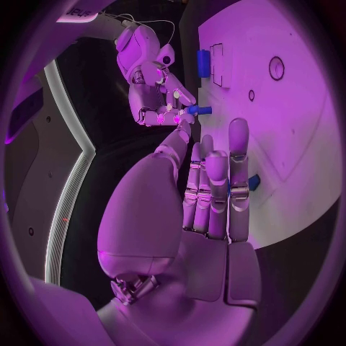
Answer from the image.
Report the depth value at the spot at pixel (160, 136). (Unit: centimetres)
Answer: 124.7 cm
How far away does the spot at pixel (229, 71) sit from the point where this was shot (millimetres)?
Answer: 120 mm
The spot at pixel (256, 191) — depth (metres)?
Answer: 0.120 m
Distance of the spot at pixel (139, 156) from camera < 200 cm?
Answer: yes
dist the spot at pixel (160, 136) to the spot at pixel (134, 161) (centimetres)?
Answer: 41.3 cm
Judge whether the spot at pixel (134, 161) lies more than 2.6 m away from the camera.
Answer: no
